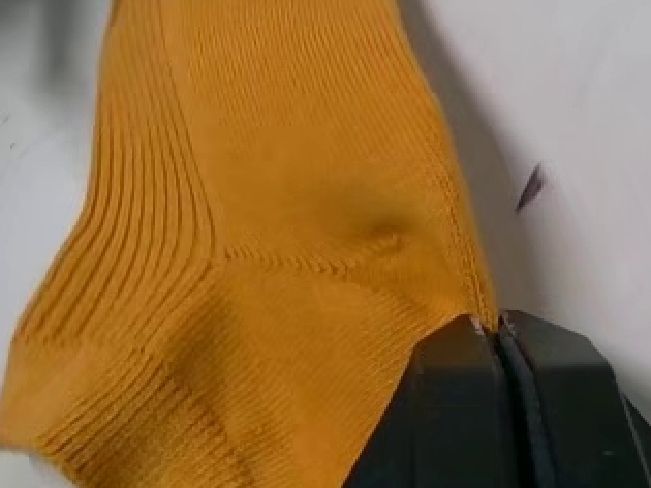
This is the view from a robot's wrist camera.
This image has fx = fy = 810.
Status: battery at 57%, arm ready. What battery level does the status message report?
57%
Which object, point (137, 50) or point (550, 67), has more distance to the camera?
point (137, 50)
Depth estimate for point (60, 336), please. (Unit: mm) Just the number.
142
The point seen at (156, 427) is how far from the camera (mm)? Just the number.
123
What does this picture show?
A close-up of a knitted, partly ribbed sock on a pale surface, with its edge at the tips of a gripper's dark jaws.
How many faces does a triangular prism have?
Five faces
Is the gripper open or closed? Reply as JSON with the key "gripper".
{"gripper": "closed"}
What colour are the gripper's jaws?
Black
